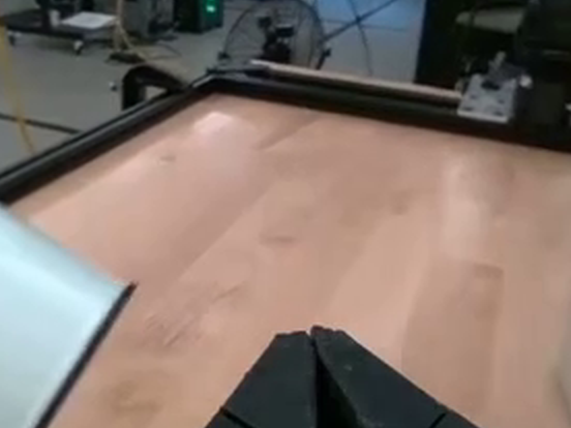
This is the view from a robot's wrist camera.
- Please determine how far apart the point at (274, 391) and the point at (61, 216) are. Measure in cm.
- The distance from the point at (274, 391) to the point at (61, 216) is 45.5 cm.
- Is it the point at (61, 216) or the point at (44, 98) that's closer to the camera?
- Looking at the point at (61, 216) and the point at (44, 98), the camera sits closer to the point at (61, 216).
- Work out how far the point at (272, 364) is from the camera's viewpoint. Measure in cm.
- The point at (272, 364) has a depth from the camera of 9.1 cm.
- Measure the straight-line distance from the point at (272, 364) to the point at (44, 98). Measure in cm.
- Taking depth into account, the point at (272, 364) and the point at (44, 98) are 367.7 cm apart.
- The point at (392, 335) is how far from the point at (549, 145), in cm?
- The distance from the point at (549, 145) to the point at (392, 335) is 42.1 cm.
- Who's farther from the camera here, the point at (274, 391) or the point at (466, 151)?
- Between the point at (274, 391) and the point at (466, 151), the object deeper in the scene is the point at (466, 151).
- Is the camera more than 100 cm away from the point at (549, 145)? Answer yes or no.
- no
